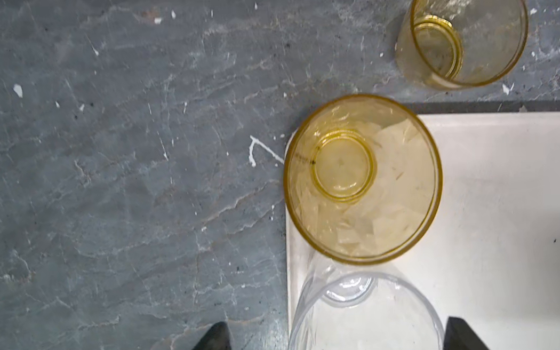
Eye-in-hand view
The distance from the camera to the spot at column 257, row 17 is 321 millimetres.
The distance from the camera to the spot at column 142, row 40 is 332 millimetres.
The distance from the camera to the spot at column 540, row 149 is 301 millimetres.
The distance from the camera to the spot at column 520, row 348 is 315 millimetres.
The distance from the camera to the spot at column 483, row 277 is 314 millimetres.
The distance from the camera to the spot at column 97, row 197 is 345 millimetres.
